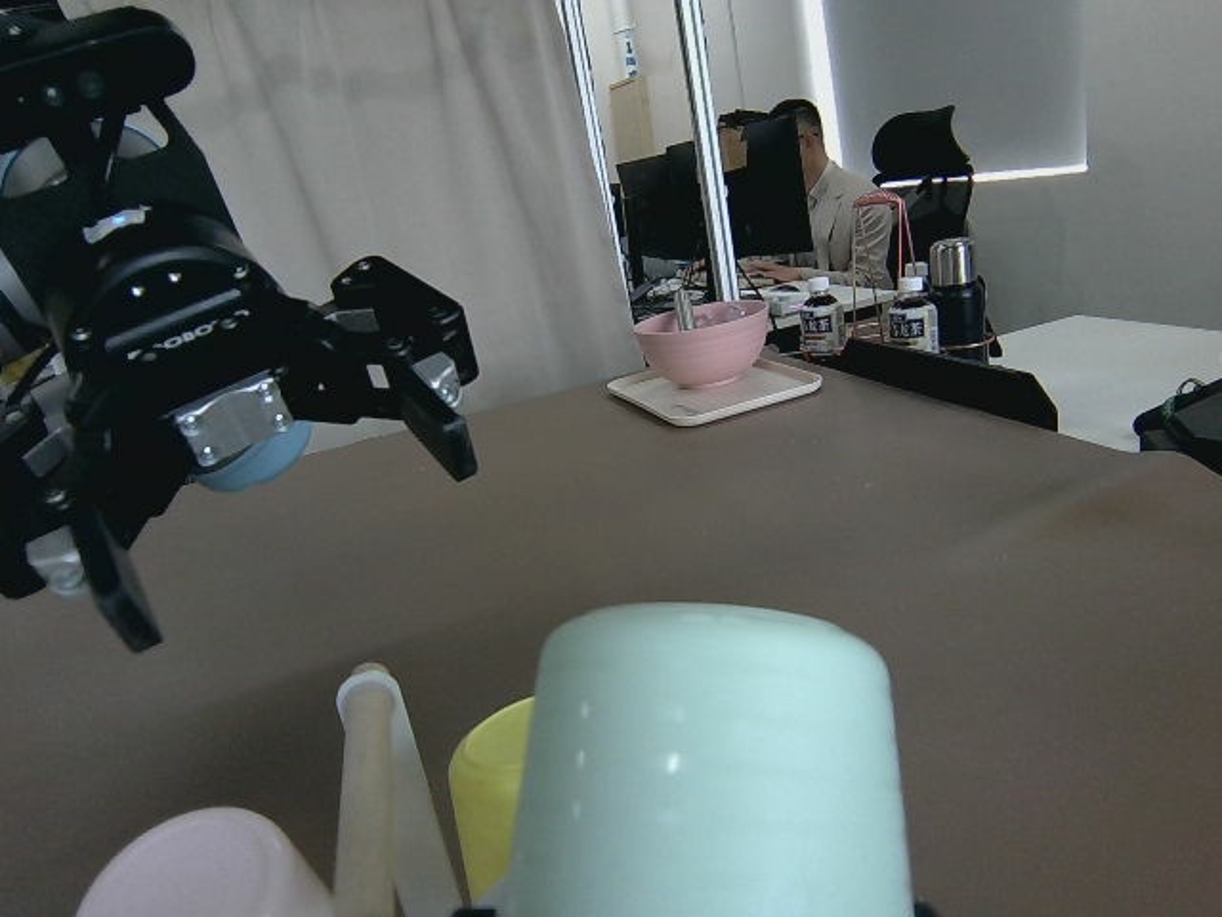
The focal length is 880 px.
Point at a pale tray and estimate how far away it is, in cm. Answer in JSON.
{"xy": [770, 383], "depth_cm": 121.5}
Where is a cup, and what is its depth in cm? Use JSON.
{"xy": [715, 763], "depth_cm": 11.3}
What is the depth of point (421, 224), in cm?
187.3
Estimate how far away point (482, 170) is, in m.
1.886
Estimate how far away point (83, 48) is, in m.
0.275
